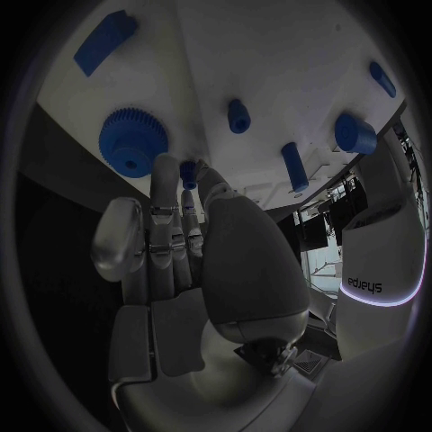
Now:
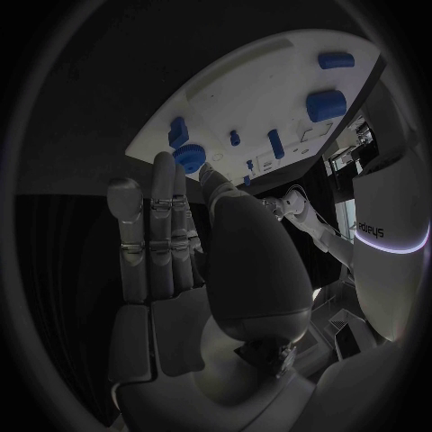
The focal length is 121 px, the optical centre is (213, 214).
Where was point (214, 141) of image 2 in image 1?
[191, 126]
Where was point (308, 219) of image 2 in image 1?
hidden
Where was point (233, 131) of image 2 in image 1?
[236, 101]
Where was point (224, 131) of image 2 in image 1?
[219, 94]
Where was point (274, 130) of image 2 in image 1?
[294, 145]
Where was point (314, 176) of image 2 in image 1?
[282, 225]
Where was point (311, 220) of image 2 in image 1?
hidden
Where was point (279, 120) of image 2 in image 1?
[307, 129]
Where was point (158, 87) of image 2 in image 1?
out of view
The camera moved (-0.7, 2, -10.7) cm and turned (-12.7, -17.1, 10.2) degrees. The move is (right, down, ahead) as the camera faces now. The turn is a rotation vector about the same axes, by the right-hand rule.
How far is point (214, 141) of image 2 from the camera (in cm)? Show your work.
Same point in image 1: (191, 126)
Lens distortion: too large to triangulate
Depth ≈ 18.6 cm
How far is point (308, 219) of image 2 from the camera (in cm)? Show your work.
Same point in image 1: hidden, so can't triangulate
Depth ≈ 48.6 cm
